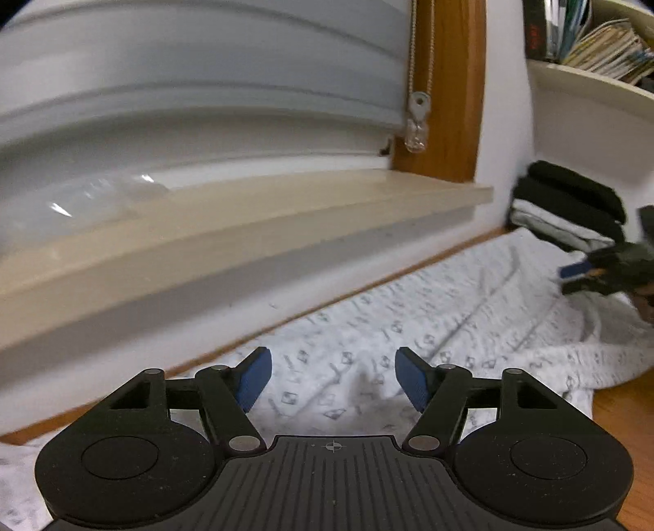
Tell me if the beige windowsill at pixel column 245, row 213 is nearer to the camera than 40 cm.
=> yes
does the spot at column 269, row 137 exceed 20 cm in distance from the camera
=> yes
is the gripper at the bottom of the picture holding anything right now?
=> no, its jaws are open and there's nothing gripped between them.
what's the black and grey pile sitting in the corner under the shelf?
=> it's a stack of folded fabric, probably clothes.
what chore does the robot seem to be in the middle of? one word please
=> folding
